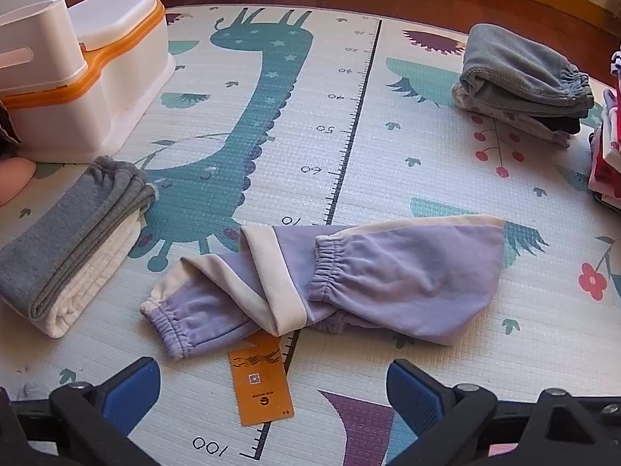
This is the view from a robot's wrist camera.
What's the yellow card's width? Looks like 0.057 m.
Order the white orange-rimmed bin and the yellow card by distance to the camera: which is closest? The yellow card.
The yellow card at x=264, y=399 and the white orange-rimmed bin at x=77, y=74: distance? Looks like 0.525 m.
